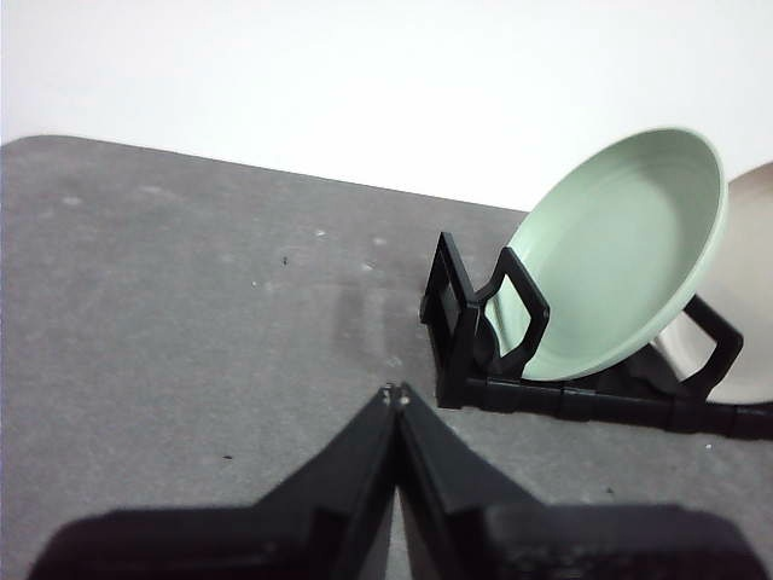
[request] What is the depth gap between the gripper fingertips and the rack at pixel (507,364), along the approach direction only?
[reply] 21.5 cm
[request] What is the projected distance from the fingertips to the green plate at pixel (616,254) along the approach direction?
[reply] 25.8 cm
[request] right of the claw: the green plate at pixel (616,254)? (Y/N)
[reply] Y
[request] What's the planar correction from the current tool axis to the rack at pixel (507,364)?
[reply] 7.6 cm to the right and 10.5 cm down
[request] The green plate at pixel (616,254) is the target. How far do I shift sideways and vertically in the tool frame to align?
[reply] 15.6 cm to the right and 4.0 cm down
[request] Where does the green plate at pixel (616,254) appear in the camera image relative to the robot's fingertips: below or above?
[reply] above
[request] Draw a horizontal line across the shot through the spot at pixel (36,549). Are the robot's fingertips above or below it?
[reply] above
